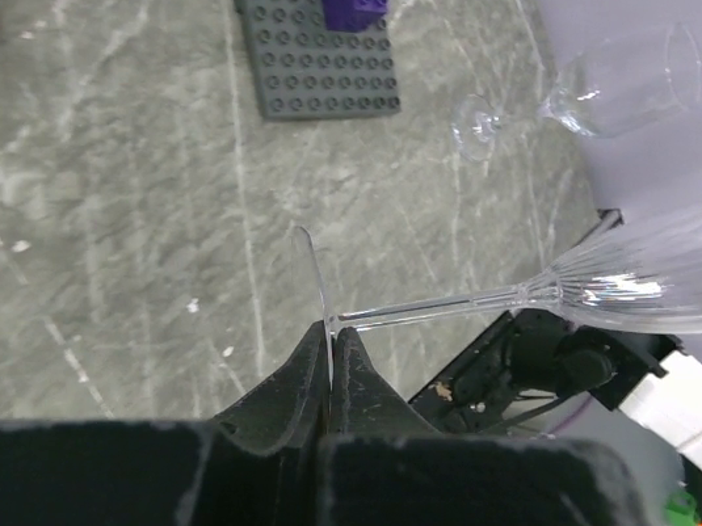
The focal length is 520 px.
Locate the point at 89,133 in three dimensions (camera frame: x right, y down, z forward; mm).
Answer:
(-159, -79, 315)

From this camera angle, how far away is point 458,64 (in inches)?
20.23

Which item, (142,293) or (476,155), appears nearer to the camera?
(142,293)

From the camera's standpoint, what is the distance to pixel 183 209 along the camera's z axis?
1.140 feet

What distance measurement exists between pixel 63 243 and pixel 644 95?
0.410 meters

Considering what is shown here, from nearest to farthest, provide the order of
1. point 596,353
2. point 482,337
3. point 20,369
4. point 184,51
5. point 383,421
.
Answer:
1. point 383,421
2. point 20,369
3. point 184,51
4. point 596,353
5. point 482,337

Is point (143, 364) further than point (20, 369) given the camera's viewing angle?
Yes

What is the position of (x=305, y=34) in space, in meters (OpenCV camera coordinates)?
(-0.034, -0.170, 0.384)

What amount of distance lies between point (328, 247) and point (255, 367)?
11.1 centimetres

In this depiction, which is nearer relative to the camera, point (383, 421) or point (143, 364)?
point (383, 421)

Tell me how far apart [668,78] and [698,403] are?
24.8cm

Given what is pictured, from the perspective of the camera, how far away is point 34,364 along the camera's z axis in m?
0.293

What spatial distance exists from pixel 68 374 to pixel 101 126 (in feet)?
0.498

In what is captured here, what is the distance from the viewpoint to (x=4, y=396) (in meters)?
0.285

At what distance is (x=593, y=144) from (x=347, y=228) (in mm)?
418

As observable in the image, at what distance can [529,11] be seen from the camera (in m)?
0.589

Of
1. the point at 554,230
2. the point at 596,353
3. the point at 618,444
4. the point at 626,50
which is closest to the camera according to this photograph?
the point at 626,50

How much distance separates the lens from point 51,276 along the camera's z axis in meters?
0.300

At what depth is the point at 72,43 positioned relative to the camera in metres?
0.311

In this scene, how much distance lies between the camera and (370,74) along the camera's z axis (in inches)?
16.63

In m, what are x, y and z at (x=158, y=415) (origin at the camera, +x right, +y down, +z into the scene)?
(-0.126, 0.099, 0.333)

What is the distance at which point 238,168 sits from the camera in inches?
14.62

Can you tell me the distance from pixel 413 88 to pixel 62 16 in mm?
285
